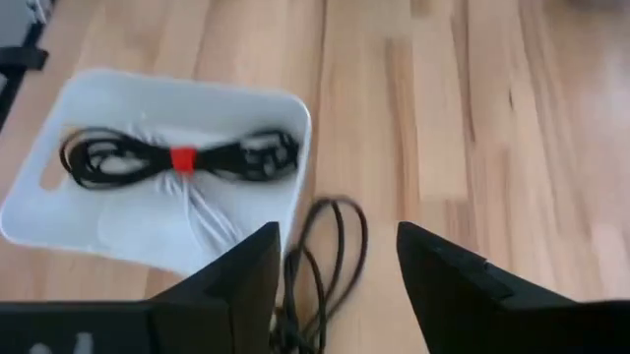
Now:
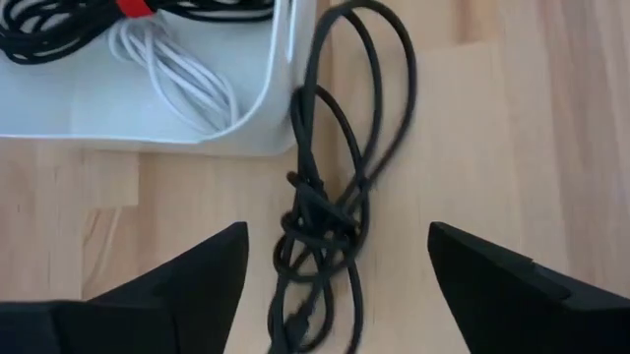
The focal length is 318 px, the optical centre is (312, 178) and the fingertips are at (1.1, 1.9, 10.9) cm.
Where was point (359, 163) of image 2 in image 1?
[322, 303]
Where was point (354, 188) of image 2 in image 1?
[316, 321]
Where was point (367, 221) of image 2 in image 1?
[323, 346]
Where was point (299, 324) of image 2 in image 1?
out of view
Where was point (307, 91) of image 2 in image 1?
[298, 255]
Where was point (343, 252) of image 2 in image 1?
out of view
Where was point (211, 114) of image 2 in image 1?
[219, 246]
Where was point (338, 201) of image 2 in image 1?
[305, 328]
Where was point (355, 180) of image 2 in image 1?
[318, 315]
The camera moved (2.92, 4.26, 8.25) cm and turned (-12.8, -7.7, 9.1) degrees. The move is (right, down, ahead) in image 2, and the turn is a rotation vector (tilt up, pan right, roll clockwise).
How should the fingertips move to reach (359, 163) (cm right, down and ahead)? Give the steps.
In image 1: (322, 303)
Lens distortion: small
Without the rotation = (322, 303) rotated by (12.8, 7.7, -9.1) degrees = (377, 222)
Disparity in y = 222 - 163 = 59 px
Pixels from centre = 222 - 178 = 44 px
Depth = (focal length * move down - pixels from centre * move ahead) / disparity = (318 * 4.26 - 44 * 8.25) / 59 = (1354.68 - 363) / 59 = 991.68 / 59 = 16.8 cm
Right of the camera = (x - centre x) * depth / focal length = (359 - 312) * 16.8 / 318 = 2.5 cm
Down from the camera = (y - centre y) * depth / focal length = (163 - 178) * 16.8 / 318 = -0.8 cm
From the fingertips = (right, down, depth) - fingertips = (2.5, -0.8, 16.8) - (1.1, 1.9, 10.9) = (1.4, -2.7, 5.9) cm
Between the fingers? no
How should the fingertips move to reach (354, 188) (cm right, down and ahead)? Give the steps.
In image 1: (316, 321)
Lens distortion: small
Without the rotation = (316, 321) rotated by (12.8, 7.7, -9.1) degrees = (373, 238)
Disparity in y = 238 - 188 = 50 px
Pixels from centre = 238 - 178 = 60 px
Depth = (focal length * move down - pixels from centre * move ahead) / disparity = (318 * 4.26 - 60 * 8.25) / 50 = (1354.68 - 495) / 50 = 859.68 / 50 = 17.2 cm
Right of the camera = (x - centre x) * depth / focal length = (354 - 312) * 17.2 / 318 = 2.3 cm
Down from the camera = (y - centre y) * depth / focal length = (188 - 178) * 17.2 / 318 = 0.5 cm
From the fingertips = (right, down, depth) - fingertips = (2.3, 0.5, 17.2) - (1.1, 1.9, 10.9) = (1.2, -1.4, 6.3) cm
Between the fingers? no
